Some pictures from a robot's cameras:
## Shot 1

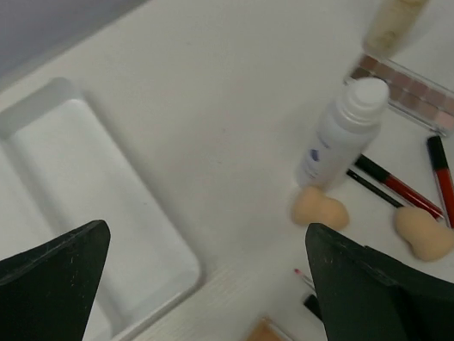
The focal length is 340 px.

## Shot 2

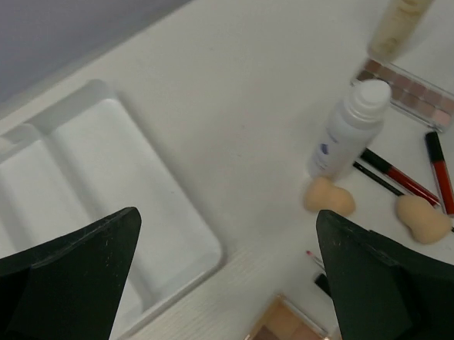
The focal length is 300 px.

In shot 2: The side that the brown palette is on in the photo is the right.
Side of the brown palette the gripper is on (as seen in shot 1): left
